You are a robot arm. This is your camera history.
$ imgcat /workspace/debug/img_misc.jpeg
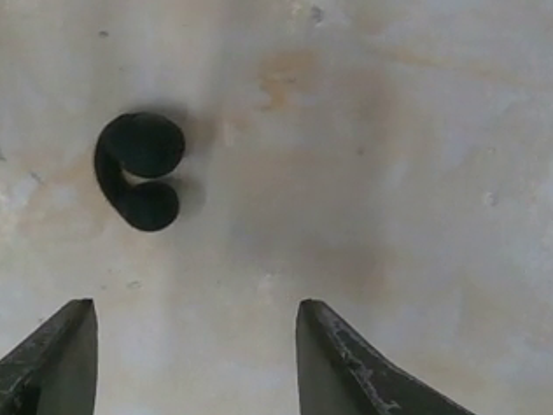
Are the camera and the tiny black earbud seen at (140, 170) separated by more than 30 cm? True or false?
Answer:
False.
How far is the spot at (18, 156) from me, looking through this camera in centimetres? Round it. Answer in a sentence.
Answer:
Relative to the camera, the spot at (18, 156) sits at a depth of 18 cm.
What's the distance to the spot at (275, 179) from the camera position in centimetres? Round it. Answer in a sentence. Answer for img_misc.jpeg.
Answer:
By my estimate, the spot at (275, 179) is 17 cm from the camera.
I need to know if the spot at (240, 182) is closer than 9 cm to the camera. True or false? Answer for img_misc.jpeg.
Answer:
False.
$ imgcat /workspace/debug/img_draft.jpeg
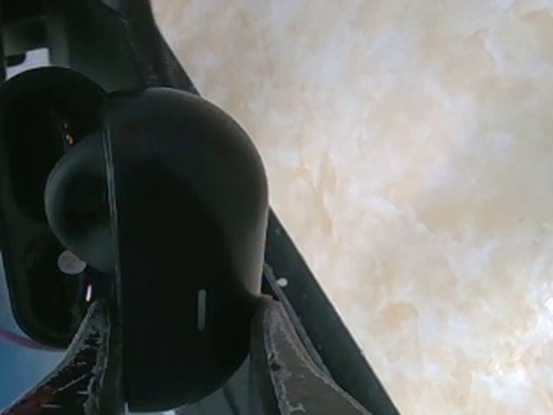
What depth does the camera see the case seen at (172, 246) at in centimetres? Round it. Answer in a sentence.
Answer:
The range from the camera to the case seen at (172, 246) is 12 cm.
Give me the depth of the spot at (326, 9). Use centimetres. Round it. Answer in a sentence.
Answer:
The estimated depth of the spot at (326, 9) from the camera is 47 cm.
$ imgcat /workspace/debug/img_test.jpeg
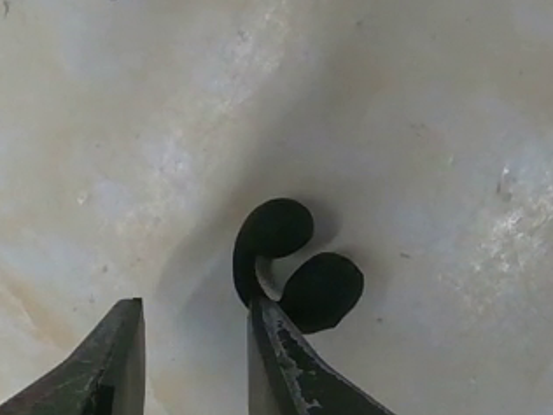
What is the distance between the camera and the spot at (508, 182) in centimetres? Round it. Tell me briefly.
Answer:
The scene depth at the spot at (508, 182) is 15 cm.
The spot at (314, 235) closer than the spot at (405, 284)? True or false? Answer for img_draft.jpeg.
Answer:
False.
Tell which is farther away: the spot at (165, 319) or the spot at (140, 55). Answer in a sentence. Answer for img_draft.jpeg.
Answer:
In terms of distance to the camera, between the spot at (165, 319) and the spot at (140, 55) the larger belongs to the spot at (140, 55).
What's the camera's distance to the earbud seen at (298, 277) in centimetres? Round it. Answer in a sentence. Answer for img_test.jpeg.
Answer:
The camera sees the earbud seen at (298, 277) at a depth of 15 cm.
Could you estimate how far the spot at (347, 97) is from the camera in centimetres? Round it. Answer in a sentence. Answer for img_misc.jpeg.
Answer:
Relative to the camera, the spot at (347, 97) sits at a depth of 16 cm.
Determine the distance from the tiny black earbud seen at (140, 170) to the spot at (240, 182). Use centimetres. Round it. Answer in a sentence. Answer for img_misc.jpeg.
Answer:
The segment joining the tiny black earbud seen at (140, 170) and the spot at (240, 182) has a length of 2 cm.
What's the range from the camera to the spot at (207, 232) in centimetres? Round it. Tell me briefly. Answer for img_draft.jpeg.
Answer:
The spot at (207, 232) sits 12 cm from the camera.
